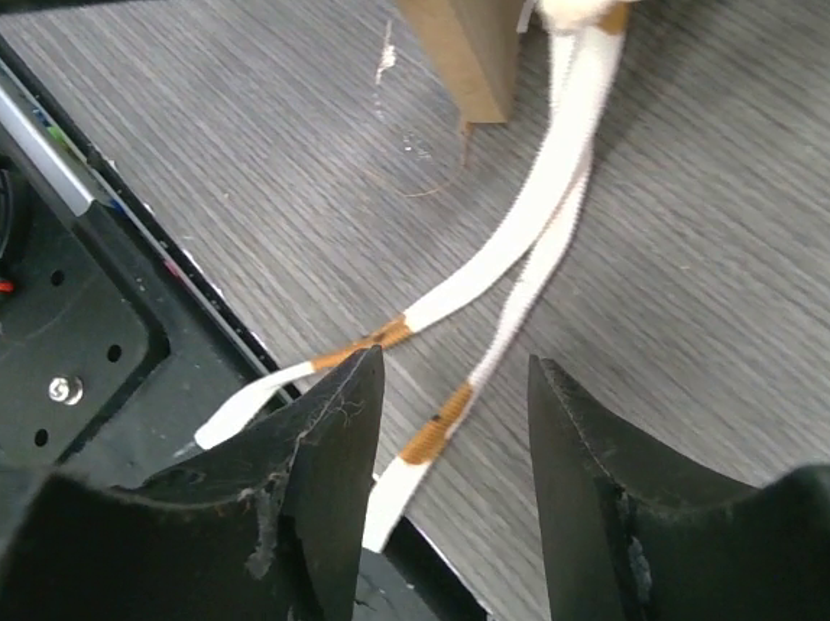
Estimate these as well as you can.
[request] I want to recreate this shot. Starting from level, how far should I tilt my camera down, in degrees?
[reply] 68
